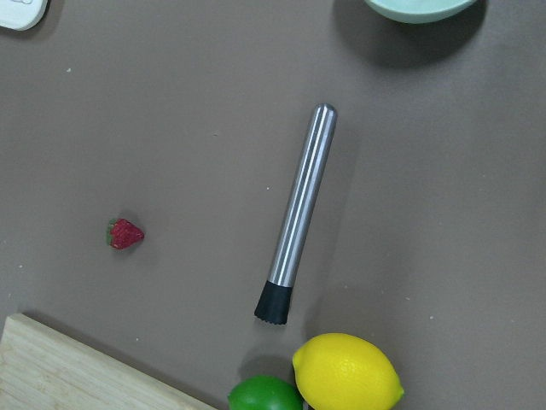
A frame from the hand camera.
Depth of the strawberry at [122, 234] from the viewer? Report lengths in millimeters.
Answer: From where the picture was taken, the strawberry at [122, 234] is about 407 mm away.
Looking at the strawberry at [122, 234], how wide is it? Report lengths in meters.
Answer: The strawberry at [122, 234] is roughly 0.036 m across.
